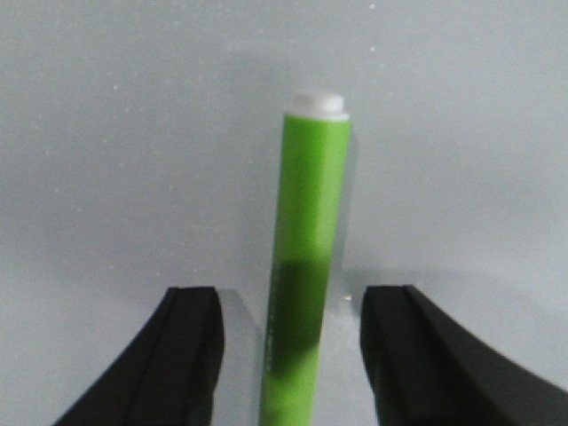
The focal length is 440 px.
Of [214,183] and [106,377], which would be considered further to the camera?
[214,183]

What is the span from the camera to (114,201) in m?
0.12

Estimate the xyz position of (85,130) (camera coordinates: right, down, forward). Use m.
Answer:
(-0.050, -0.019, 0.113)

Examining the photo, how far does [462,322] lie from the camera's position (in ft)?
0.41

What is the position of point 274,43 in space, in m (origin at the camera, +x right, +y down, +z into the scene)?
(-0.002, -0.038, 0.105)

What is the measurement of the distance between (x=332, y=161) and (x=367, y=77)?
0.080ft

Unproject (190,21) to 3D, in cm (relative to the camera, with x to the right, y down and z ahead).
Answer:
(-2.2, -4.3, 10.5)

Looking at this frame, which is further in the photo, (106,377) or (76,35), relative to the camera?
(76,35)

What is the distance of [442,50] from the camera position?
10.4cm

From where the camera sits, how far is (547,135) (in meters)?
0.11

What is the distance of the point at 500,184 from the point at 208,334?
0.08 m

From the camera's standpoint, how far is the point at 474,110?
10.8 centimetres

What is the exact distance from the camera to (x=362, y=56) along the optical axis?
0.10 metres

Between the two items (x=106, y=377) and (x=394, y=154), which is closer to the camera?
(x=106, y=377)

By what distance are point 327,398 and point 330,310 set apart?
0.03 metres

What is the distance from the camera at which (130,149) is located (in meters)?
0.11

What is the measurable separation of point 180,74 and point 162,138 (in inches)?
0.65

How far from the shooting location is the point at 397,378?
0.262ft

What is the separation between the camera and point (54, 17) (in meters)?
0.11

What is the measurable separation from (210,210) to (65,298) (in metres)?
0.05

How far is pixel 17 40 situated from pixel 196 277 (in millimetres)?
75
